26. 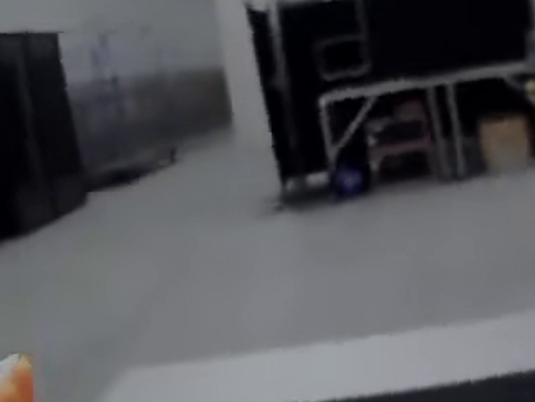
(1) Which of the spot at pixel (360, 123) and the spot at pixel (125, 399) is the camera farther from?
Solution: The spot at pixel (360, 123) is the more distant one.
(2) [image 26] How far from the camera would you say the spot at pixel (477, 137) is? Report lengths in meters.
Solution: Estimated at 8.65 m.
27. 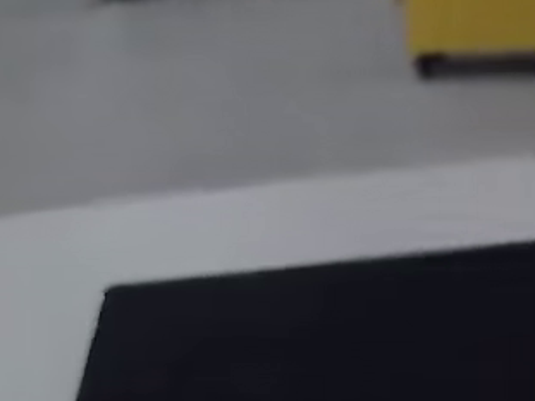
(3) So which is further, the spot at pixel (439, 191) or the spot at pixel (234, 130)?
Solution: That would be the spot at pixel (234, 130).
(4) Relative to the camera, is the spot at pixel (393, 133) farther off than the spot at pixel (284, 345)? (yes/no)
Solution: yes
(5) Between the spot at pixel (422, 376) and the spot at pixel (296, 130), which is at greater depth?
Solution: The spot at pixel (296, 130), it's more distant.
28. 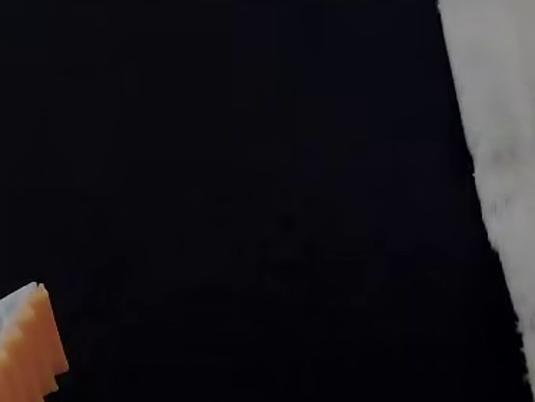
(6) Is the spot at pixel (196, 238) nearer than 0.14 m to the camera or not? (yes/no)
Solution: no
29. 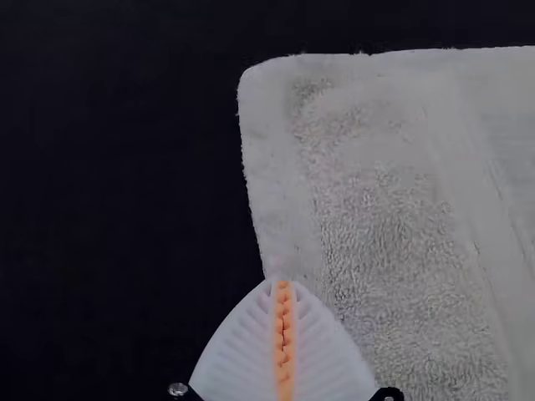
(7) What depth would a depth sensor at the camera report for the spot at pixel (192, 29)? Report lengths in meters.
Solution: Its depth is about 0.22 m.
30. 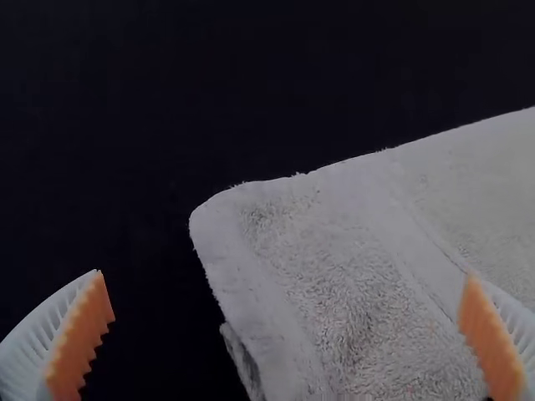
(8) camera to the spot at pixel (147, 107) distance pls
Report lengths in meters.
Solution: Roughly 0.21 m.
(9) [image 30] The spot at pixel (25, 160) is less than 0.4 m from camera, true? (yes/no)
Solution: yes
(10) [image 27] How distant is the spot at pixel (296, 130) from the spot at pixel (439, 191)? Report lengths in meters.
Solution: They're about 3.30 m apart.
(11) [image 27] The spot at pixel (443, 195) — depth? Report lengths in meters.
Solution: Estimated at 1.04 m.
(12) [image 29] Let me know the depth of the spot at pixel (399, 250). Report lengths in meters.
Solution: It's about 0.15 m away.
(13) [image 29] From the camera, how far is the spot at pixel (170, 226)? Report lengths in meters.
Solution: Looks like 0.16 m.
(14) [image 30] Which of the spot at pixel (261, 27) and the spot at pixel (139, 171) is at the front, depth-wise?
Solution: The spot at pixel (139, 171) is closer to the camera.
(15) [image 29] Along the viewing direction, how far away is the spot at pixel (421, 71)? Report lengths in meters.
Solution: It's roughly 0.19 m from the lens.
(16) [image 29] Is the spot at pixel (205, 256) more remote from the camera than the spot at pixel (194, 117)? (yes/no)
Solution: no
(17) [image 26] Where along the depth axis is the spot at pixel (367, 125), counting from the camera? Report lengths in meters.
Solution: Around 8.96 m.
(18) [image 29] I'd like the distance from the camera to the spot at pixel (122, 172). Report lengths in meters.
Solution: It's 0.17 m away.
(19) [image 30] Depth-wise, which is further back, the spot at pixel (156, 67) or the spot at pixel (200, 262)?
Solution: It would be the spot at pixel (156, 67).
